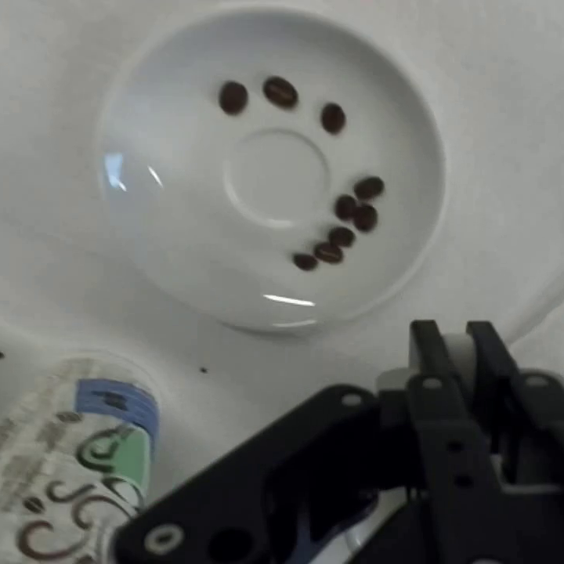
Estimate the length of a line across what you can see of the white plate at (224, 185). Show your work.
Physical size ≈ 12.2 cm
Opposite edges: (102, 185), (442, 148)
Size in pixels = sqrt((442 - 102)^2 + (185 - 148)^2) = 342 px
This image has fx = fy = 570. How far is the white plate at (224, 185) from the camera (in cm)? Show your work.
Depth = focal length * physical size / size in pixels = 570 * 12.2 / 342 = 20.3 cm
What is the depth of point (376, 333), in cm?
26.0
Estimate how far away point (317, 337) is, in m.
0.261
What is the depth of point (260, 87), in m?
0.193
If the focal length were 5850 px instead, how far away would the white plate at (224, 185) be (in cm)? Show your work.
Depth = focal length * physical size / size in pixels = 5850 * 12.2 / 342 = 208.7 cm
